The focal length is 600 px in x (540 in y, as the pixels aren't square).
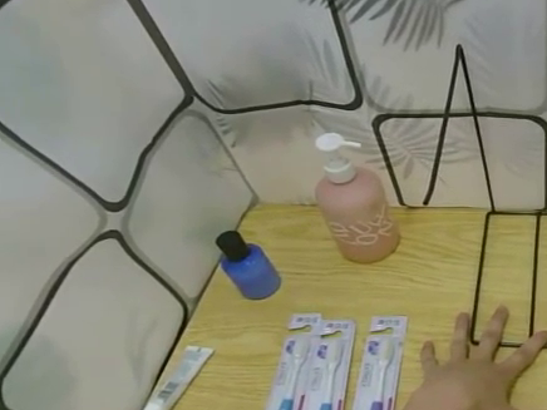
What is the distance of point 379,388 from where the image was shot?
0.601 metres

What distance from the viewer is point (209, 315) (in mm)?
755

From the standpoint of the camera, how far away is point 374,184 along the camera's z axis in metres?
0.670

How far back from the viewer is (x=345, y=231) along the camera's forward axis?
69.0 centimetres

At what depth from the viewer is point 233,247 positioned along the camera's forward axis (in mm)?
688

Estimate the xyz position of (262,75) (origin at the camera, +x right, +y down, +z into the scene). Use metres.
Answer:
(-0.009, -0.146, 0.657)

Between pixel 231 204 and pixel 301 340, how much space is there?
22.9cm

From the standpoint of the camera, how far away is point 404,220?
2.499 ft

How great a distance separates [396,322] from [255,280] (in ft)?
0.560

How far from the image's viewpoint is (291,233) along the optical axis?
793mm

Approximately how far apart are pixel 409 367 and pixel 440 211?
23.5cm

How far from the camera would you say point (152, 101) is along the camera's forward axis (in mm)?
674

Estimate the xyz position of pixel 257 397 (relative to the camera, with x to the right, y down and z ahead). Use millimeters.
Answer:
(-16, 219, 647)

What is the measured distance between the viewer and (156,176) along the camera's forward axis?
69.3cm

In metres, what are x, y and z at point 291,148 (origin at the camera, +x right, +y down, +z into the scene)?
(0.022, -0.075, 0.767)
